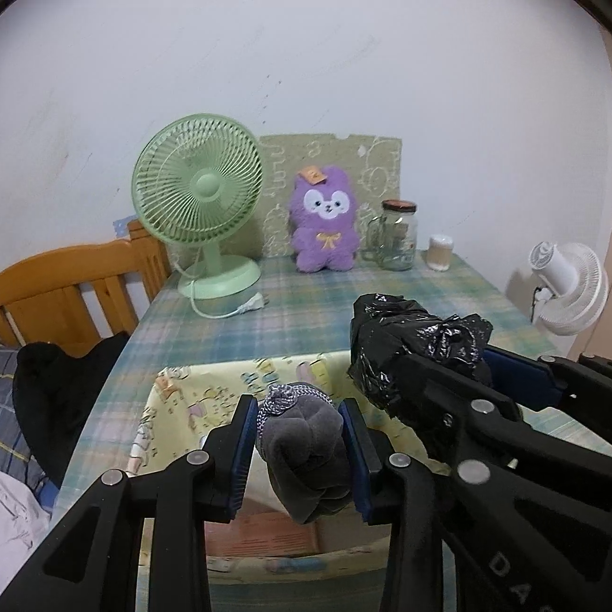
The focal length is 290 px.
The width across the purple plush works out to 13.0 centimeters.
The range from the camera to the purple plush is 53.1 centimeters.
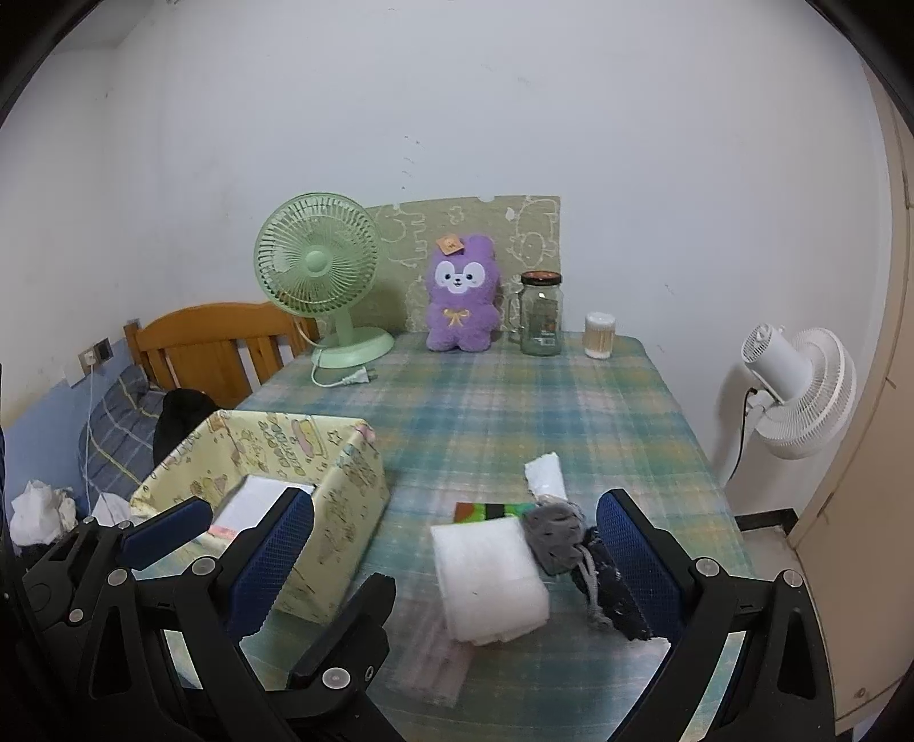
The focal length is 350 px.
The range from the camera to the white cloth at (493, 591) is 21.0 centimeters.
